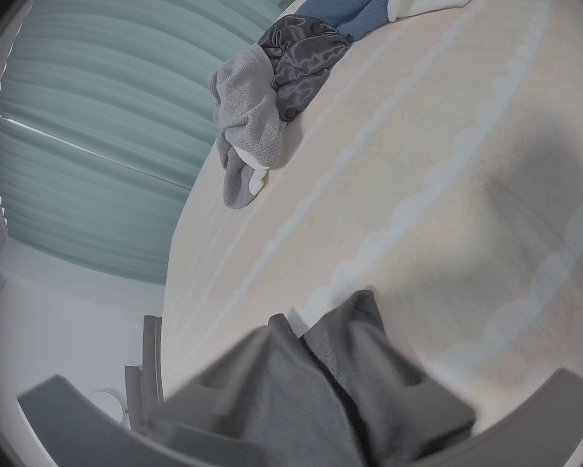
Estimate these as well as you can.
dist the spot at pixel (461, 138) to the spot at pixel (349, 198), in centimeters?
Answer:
8.6 cm
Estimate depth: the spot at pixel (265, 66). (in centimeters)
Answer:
20.7 cm
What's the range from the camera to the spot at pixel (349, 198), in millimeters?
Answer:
130 mm
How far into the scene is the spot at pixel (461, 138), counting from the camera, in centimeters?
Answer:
7.3 cm
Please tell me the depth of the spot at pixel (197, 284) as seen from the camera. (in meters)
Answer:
0.408 m
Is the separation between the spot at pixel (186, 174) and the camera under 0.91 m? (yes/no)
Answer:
no
